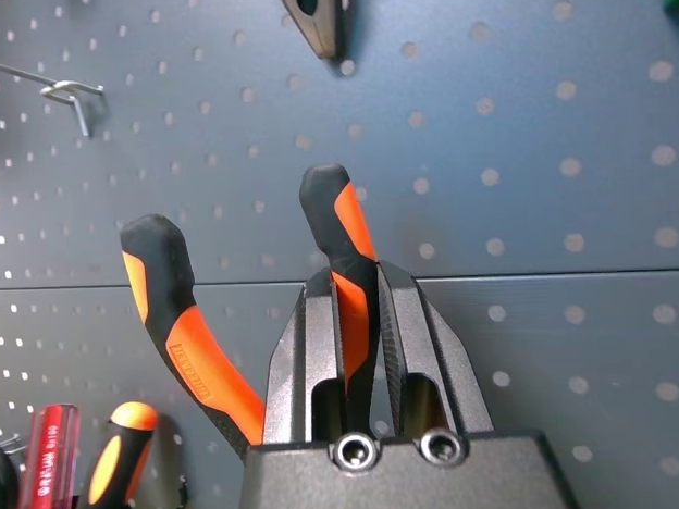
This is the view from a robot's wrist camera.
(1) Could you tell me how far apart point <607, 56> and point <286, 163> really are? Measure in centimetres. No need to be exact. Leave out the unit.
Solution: 11
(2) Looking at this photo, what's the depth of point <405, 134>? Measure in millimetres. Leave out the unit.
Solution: 150
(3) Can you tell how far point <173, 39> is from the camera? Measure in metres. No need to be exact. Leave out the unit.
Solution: 0.19
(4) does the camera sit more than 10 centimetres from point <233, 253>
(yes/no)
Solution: yes
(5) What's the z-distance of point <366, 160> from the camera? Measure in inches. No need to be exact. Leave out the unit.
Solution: 6
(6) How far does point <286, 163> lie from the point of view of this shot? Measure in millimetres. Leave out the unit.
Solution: 172
